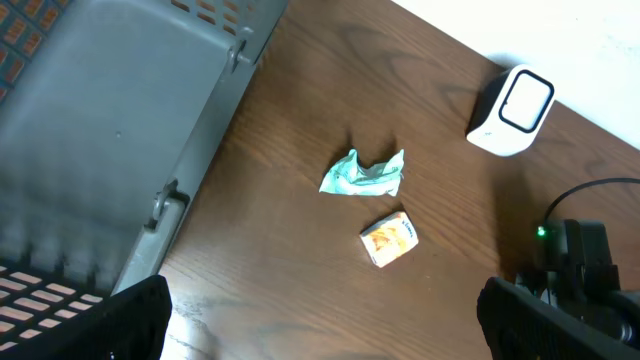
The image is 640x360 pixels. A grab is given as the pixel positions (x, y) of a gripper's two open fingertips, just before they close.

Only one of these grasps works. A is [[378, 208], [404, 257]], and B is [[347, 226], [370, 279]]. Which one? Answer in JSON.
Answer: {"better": "A", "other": "slips"}

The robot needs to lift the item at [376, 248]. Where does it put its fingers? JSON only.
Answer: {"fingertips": [[371, 214], [403, 255]]}

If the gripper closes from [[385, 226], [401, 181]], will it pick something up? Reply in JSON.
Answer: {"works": false, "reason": "slips"}

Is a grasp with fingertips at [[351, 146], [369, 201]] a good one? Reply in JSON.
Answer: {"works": true}

